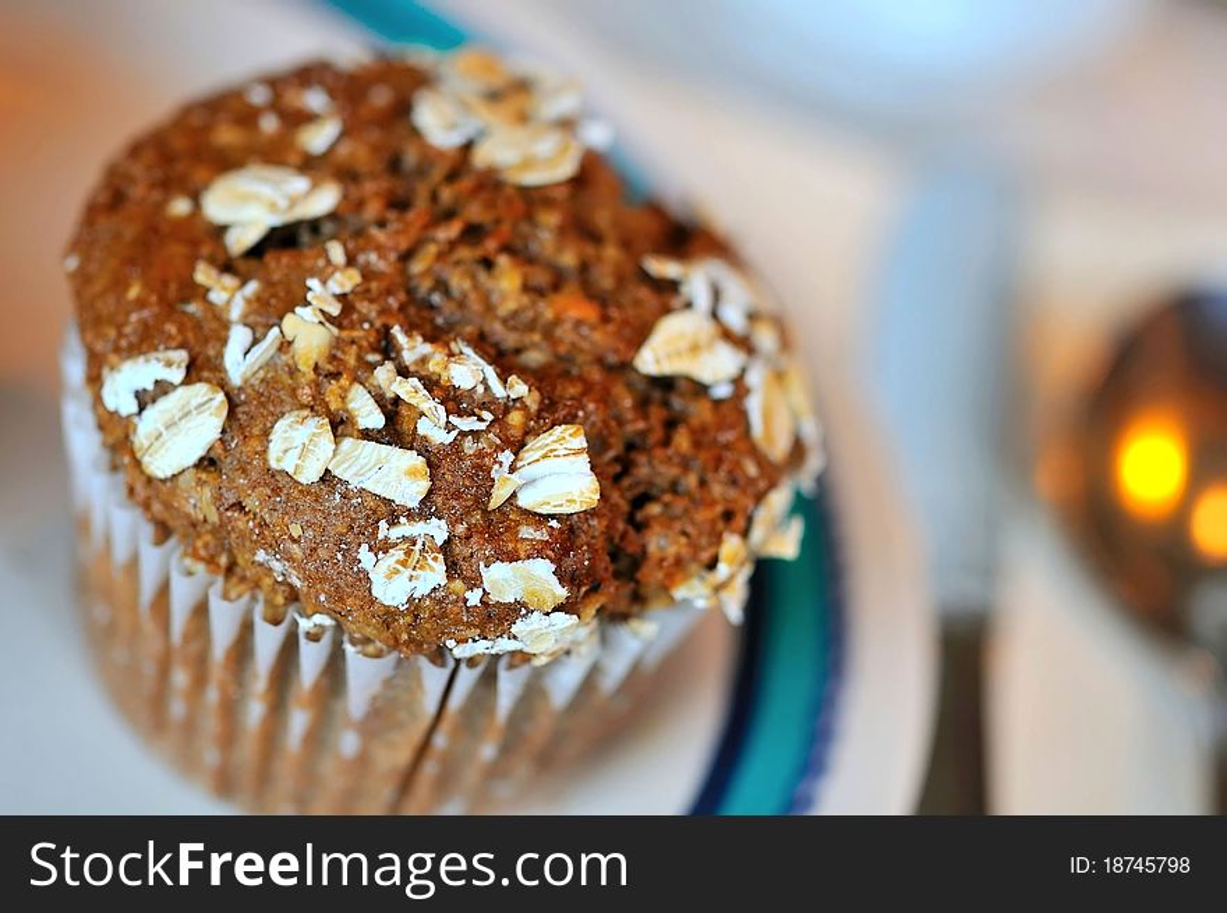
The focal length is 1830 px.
the bran muffin seen at (410, 435) measured width = 0.071 meters.
